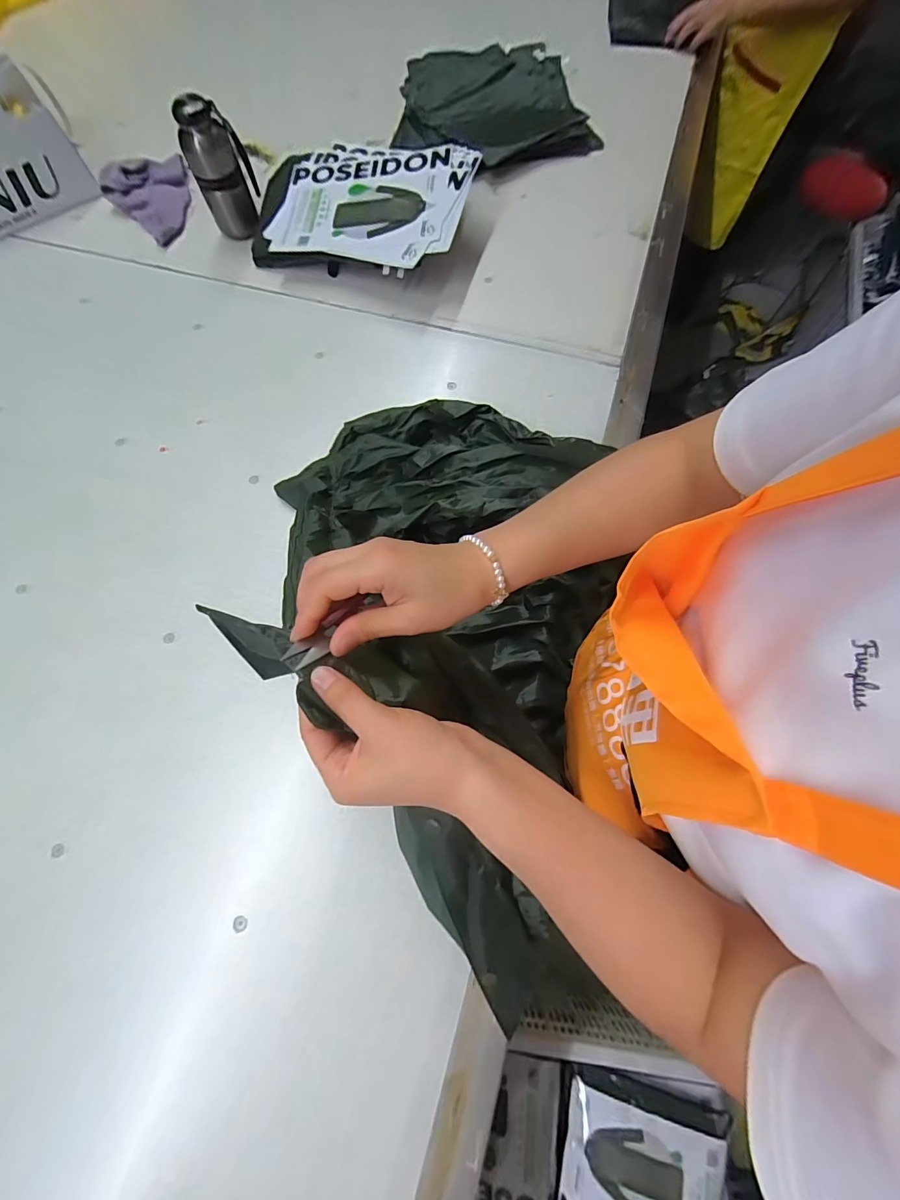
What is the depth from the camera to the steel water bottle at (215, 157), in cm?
69.7
